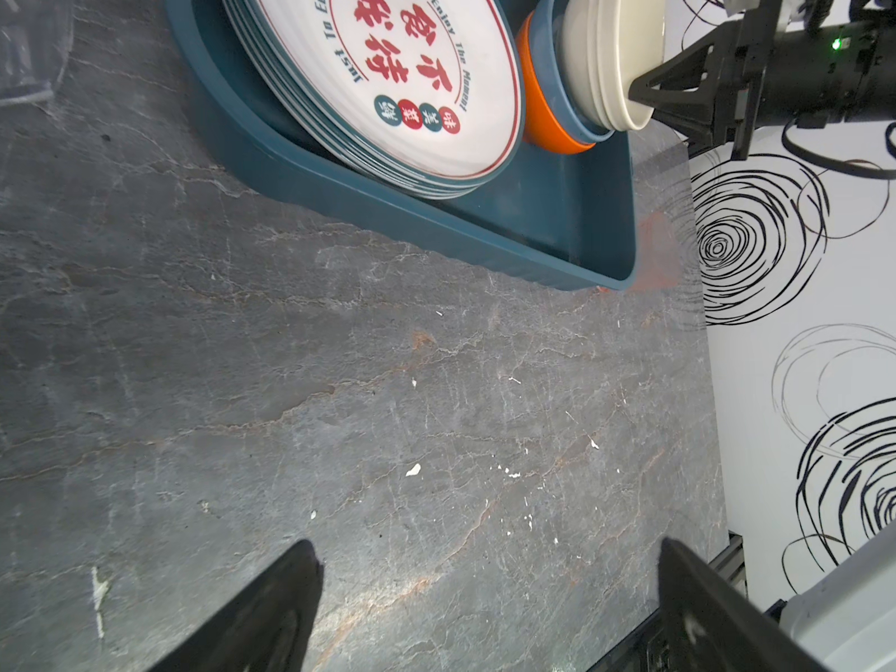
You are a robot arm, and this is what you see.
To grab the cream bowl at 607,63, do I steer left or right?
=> right
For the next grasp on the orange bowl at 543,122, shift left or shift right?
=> right
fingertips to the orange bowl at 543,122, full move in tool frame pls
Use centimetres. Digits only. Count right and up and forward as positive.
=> [4.9, 10.1, 29.8]
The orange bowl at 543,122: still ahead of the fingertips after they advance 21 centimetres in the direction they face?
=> Yes.
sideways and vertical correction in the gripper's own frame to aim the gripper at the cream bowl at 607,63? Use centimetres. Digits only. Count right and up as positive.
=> [9.2, 13.6]
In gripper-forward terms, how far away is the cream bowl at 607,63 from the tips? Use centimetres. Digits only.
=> 27.6
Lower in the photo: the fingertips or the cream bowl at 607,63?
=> The fingertips.
